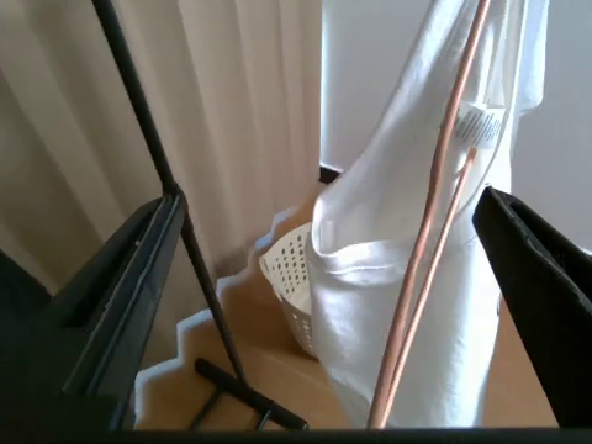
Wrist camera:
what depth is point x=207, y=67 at approx. 0.926 metres
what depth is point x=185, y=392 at approx. 1.201 metres
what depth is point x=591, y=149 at approx. 1.209 metres
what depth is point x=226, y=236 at approx. 1.285 metres
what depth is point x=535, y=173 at approx. 1.363 metres
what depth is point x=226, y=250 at approx. 1.311 metres
